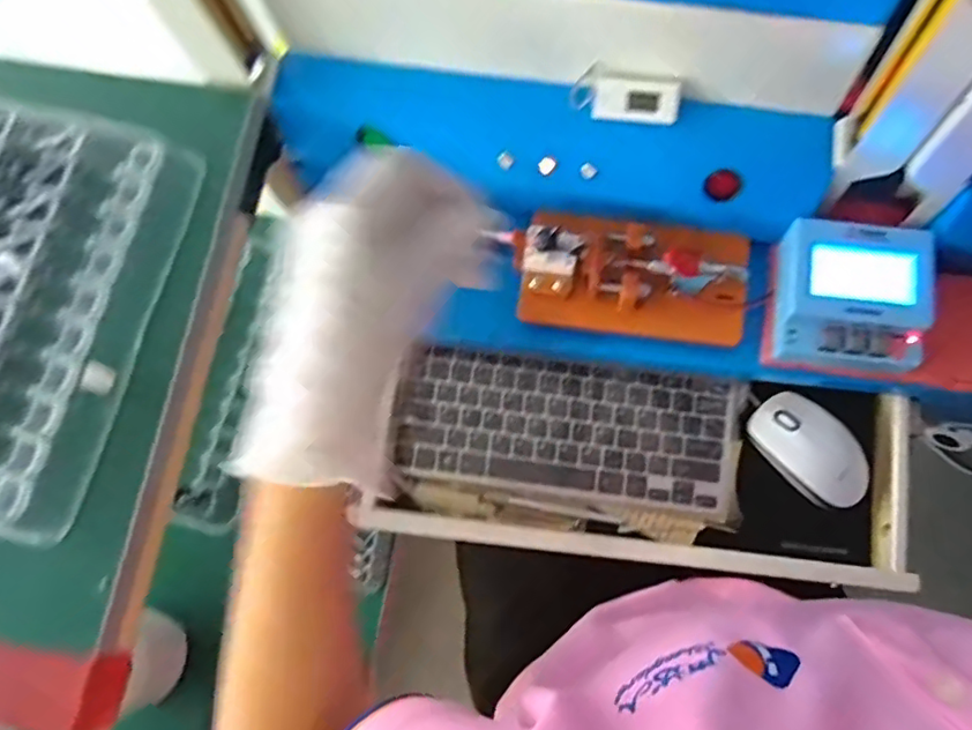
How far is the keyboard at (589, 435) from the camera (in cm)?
55.0
